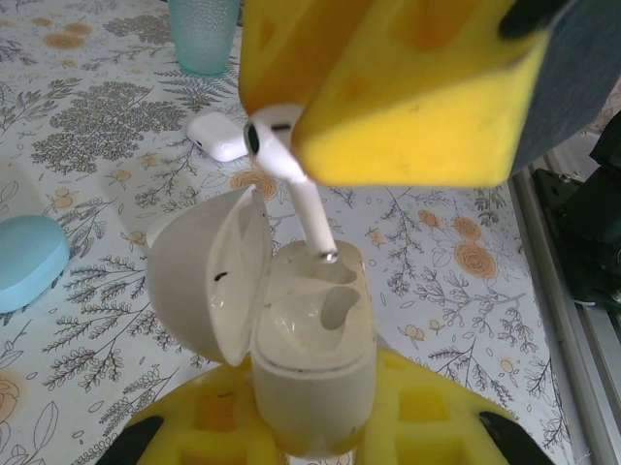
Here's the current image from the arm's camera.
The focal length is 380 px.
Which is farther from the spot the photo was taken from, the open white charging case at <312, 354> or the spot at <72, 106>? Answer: Farther: the spot at <72, 106>
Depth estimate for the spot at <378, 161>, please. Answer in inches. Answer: Approximately 2.5 in.
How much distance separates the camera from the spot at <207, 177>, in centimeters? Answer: I'd estimate 32.2 cm.
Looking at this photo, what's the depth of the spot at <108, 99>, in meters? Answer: I'd say 0.367 m.
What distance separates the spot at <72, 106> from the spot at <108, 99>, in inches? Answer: They're about 1.3 in apart.
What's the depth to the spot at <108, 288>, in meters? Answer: I'd say 0.231 m.
